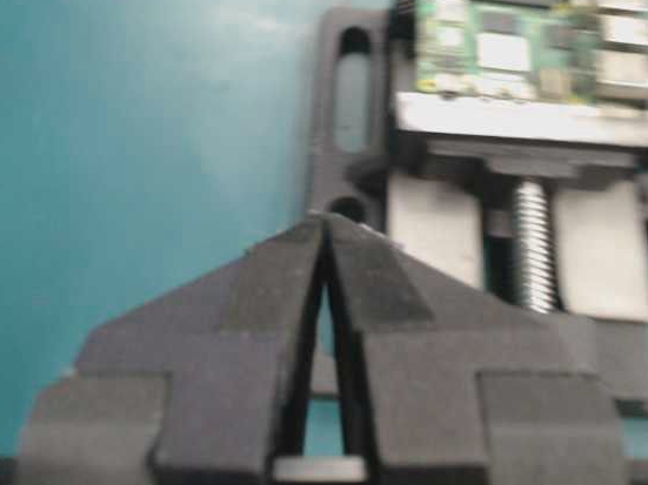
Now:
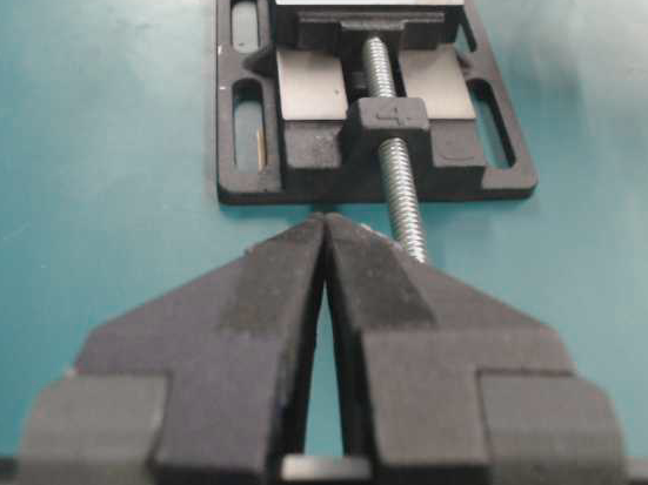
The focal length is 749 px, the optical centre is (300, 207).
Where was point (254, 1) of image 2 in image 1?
[369, 57]
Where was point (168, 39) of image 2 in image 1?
[252, 110]
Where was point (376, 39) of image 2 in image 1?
[531, 188]
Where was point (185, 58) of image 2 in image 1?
[271, 143]
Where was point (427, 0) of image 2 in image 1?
[610, 135]
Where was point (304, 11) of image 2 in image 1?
[437, 139]
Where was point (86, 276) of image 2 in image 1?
out of view
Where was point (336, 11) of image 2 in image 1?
[482, 142]
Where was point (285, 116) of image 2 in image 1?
hidden
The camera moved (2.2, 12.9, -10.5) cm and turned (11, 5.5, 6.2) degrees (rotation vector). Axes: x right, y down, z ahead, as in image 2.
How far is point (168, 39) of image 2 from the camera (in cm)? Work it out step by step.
Same point in image 1: (252, 110)
Lens distortion: small
Without the rotation = (252, 110) rotated by (-11, -5.5, -6.2) degrees = (177, 264)
Parallax in y = 264 - 39 = 225 px
Pixels from centre = 264 - 207 = 57 px
Depth = (focal length * move down - pixels from centre * move ahead) / parallax = (749 * 12.9 - 57 * (-10.5)) / 225 = (9662.1 - (-598.5)) / 225 = 10260.6 / 225 = 45.6 cm
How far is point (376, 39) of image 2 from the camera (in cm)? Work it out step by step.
Same point in image 1: (531, 188)
Lens distortion: small
Without the rotation = (531, 188) rotated by (-11, -5.5, -6.2) degrees = (461, 311)
Parallax in y = 311 - 39 = 272 px
Pixels from centre = 311 - 207 = 104 px
Depth = (focal length * move down - pixels from centre * move ahead) / parallax = (749 * 12.9 - 104 * (-10.5)) / 272 = (9662.1 - (-1092)) / 272 = 10754.1 / 272 = 39.5 cm
